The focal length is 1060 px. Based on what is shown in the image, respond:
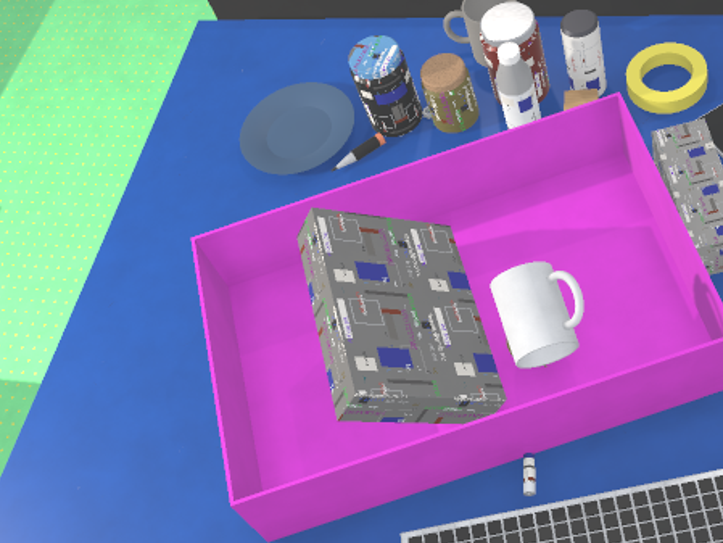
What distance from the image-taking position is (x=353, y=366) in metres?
1.205

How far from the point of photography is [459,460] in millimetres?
1235

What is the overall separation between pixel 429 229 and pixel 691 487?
18.89 inches

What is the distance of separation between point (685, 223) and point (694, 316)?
0.118 metres

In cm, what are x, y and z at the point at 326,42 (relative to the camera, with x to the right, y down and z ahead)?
(-5.6, -37.3, 177.2)

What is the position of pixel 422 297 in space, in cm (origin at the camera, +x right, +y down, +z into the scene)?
(7.6, 3.2, 132.2)

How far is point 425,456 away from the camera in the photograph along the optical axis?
1.211 metres

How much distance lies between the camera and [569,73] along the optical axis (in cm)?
152.4

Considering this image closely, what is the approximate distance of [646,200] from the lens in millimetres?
1417

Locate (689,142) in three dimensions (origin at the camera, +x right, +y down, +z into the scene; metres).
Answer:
(0.431, -0.170, 1.371)

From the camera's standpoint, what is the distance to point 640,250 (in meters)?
1.378

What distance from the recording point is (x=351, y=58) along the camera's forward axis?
60.24 inches

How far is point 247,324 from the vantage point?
1491 millimetres

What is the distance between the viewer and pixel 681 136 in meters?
1.380

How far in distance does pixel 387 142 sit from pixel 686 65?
455 millimetres
